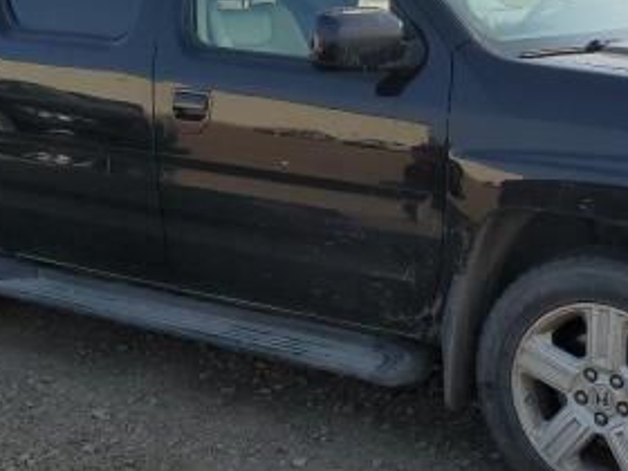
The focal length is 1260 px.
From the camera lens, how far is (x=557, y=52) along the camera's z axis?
3.84 meters

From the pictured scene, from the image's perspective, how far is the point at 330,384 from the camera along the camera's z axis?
4.76 m

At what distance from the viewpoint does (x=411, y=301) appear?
3935 mm

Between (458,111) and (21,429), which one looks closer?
(458,111)

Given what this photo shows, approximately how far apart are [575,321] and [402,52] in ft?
3.12

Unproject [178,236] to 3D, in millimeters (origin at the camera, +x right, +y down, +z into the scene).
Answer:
(-468, 3, 4459)

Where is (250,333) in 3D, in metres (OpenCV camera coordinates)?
(-0.21, 0.33, 4.27)

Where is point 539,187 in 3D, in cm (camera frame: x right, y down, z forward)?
(63, -14, 352)

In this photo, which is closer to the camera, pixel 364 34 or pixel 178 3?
pixel 364 34

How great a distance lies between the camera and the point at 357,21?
3.69m

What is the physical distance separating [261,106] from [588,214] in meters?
1.20

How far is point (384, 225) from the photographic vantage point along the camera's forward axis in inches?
154

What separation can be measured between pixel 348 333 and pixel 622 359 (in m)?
0.98

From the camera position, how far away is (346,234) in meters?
4.00

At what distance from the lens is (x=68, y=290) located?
488 centimetres

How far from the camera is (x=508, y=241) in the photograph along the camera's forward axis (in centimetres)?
370

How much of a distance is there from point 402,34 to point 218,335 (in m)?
1.24

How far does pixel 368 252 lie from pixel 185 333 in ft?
2.65

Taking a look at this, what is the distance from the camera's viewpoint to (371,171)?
3.88m

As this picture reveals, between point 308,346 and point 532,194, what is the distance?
0.98 m

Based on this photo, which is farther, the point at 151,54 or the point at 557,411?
the point at 151,54
